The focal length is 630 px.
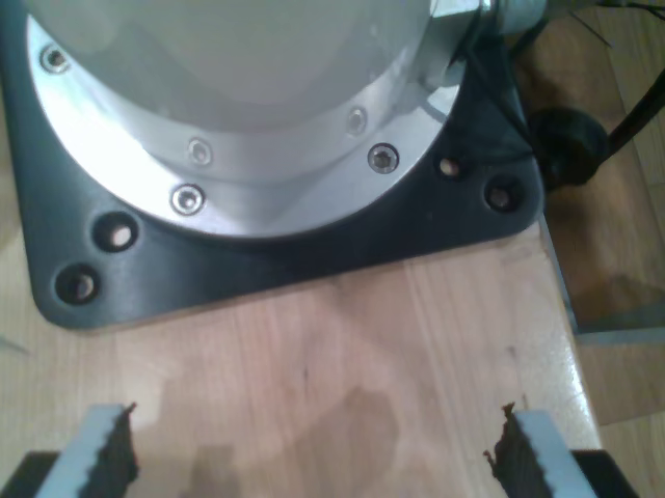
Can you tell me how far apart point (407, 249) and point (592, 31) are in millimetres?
914

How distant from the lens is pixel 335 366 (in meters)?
0.180

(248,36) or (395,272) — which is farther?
(395,272)

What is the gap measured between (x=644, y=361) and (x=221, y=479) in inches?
34.65

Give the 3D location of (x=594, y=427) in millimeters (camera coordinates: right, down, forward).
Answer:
(74, 49, 180)

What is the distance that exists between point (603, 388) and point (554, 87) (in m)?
0.442

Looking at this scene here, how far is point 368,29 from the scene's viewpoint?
119 mm

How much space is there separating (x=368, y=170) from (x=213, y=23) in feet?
0.250

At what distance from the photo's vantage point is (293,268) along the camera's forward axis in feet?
0.587

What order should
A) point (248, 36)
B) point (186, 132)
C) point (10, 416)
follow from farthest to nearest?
point (10, 416) > point (186, 132) > point (248, 36)

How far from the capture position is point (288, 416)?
177 millimetres

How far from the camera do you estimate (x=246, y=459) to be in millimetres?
175

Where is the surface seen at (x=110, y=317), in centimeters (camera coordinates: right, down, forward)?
(-6.1, 1.8, 17.4)

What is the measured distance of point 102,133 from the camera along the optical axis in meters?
0.170

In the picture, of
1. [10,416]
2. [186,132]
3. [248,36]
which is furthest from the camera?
[10,416]

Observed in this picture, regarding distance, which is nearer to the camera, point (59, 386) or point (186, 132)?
point (186, 132)

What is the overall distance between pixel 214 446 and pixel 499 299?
91 millimetres

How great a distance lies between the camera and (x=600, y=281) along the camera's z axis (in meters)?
0.909

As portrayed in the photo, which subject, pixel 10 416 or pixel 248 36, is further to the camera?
pixel 10 416

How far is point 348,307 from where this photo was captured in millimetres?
183

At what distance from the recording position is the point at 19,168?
179 mm

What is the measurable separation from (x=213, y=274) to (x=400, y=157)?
0.201 feet

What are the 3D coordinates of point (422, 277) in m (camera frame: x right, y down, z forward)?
(0.026, 0.007, 0.185)
